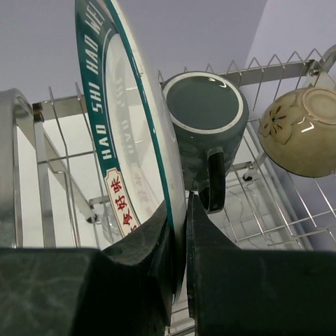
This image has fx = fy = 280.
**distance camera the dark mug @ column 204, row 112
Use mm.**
228 mm

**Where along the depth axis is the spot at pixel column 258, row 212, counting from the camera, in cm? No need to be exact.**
62 cm

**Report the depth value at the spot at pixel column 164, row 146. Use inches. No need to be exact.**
4 in

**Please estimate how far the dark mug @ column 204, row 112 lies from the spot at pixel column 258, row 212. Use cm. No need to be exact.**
46 cm

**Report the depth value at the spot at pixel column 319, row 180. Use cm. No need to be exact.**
54 cm

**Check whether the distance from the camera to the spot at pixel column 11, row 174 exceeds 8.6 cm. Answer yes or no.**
yes

